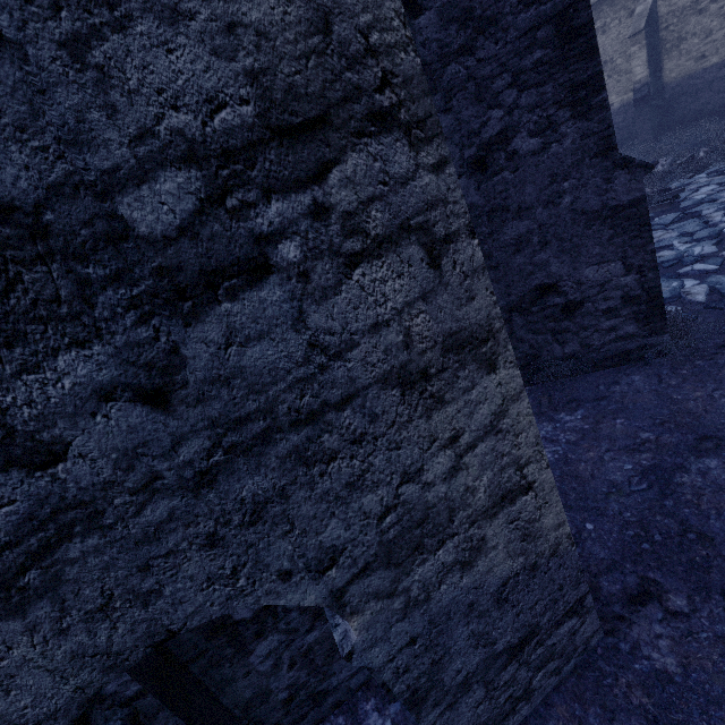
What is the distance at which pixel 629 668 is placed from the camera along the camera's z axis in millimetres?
2152

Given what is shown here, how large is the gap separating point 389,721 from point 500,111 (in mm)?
5180

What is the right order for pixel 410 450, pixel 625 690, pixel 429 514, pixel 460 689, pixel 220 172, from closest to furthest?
1. pixel 220 172
2. pixel 410 450
3. pixel 429 514
4. pixel 460 689
5. pixel 625 690

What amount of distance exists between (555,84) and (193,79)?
12.7 feet

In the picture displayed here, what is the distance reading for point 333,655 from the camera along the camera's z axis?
247cm

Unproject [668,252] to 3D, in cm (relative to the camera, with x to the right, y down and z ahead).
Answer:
(554, -200, 655)

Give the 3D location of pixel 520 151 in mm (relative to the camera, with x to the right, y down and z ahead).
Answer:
(1630, -2179, 3738)

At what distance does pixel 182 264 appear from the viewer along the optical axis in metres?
1.01

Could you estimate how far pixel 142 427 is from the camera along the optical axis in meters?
1.05

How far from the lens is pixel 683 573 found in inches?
96.1

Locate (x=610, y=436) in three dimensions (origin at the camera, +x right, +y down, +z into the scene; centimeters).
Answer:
(250, 75, 367)

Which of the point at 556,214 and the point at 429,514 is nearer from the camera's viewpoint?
the point at 429,514

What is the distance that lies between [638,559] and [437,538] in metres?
2.06

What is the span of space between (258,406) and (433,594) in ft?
4.02

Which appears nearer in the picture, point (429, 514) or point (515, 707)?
point (429, 514)

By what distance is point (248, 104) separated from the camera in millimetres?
1000

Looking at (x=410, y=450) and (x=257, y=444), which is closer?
(x=257, y=444)

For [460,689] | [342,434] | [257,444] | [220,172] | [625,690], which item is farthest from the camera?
[625,690]

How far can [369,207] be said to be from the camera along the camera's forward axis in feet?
3.90

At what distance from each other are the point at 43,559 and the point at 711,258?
8.38 m

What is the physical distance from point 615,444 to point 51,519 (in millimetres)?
4225

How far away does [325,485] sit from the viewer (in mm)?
1326

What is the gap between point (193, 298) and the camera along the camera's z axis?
3.41 ft
